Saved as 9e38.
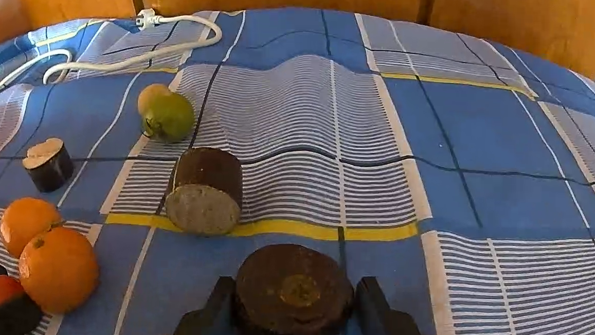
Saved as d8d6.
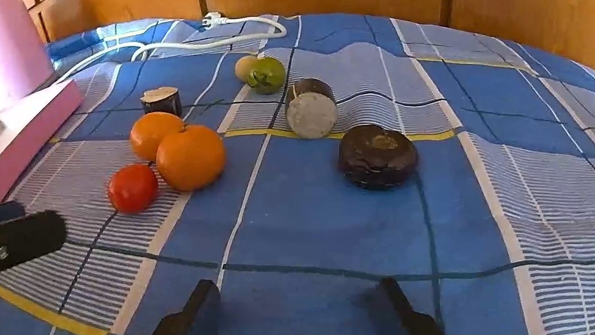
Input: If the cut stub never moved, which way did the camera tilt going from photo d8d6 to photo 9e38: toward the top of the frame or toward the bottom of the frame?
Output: toward the top of the frame
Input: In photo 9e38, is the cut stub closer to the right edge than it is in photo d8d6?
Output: no
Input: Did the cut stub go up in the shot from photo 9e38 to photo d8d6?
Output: yes
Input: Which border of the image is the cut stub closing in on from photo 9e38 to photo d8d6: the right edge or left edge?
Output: right edge
